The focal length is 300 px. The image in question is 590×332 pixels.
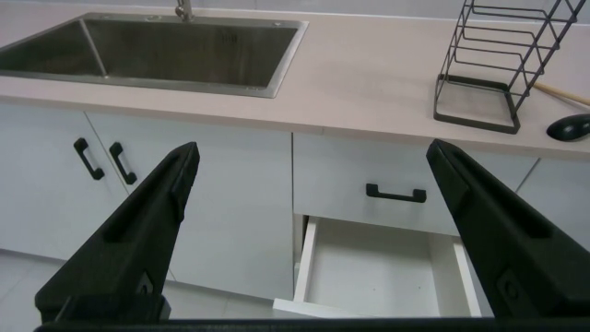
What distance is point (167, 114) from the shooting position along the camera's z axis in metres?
0.497

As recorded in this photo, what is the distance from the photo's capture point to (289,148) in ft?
1.694

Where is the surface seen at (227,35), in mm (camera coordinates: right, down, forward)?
(-185, -382, 845)

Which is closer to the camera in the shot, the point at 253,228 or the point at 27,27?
the point at 253,228

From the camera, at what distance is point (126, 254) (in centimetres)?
7.5

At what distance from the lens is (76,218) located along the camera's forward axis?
815mm

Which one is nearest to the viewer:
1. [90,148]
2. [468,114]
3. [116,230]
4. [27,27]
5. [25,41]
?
[116,230]

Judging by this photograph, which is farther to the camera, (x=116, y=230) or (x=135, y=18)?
(x=135, y=18)

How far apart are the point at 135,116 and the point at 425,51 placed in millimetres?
625

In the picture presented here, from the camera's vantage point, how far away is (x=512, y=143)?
0.429m

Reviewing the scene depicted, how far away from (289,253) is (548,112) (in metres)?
0.571

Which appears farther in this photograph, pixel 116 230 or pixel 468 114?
pixel 468 114

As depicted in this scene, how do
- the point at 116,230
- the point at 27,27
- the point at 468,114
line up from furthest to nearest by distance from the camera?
the point at 27,27 → the point at 468,114 → the point at 116,230

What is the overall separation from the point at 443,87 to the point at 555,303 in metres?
0.554

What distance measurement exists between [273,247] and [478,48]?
683 mm

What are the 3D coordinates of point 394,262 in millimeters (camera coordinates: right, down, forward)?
(248, 223, 741)

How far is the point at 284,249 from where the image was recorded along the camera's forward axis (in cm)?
72.6

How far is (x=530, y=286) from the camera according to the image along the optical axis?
0.075 m

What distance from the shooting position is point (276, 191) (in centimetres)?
59.6

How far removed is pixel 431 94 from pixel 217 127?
0.381 metres

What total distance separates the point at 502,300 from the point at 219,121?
453mm

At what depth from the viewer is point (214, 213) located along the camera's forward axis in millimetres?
682

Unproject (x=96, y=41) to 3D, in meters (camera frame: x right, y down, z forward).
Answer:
(-0.608, -0.401, 0.927)
